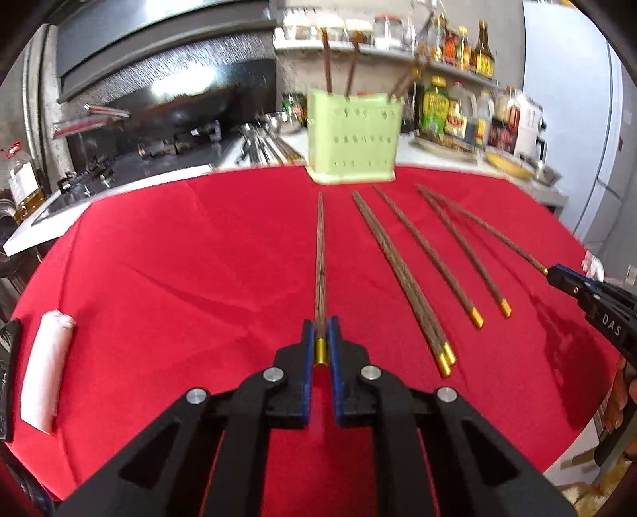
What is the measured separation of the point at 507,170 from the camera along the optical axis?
0.50m

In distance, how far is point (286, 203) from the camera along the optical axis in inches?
11.85

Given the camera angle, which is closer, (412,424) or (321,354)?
(412,424)

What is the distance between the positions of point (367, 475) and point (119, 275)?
28.4 centimetres

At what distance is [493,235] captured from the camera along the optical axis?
0.868 feet

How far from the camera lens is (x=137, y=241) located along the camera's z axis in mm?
245

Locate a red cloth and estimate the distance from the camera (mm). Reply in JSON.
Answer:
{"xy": [167, 278], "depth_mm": 201}

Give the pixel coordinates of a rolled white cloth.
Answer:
(46, 374)

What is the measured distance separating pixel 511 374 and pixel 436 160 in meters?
0.53

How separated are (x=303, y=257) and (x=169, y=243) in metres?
0.16

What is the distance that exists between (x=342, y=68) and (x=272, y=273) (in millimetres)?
788

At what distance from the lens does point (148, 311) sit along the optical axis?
0.17 m

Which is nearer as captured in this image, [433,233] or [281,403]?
[281,403]

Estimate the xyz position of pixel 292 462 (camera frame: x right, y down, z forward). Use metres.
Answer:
(-0.013, 0.104, 0.101)

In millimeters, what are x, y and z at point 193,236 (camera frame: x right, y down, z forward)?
(-139, -36, 250)

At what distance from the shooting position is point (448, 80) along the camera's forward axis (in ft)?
2.00

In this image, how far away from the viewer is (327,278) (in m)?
0.20

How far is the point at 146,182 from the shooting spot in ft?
1.26

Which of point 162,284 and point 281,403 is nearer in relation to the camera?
point 281,403
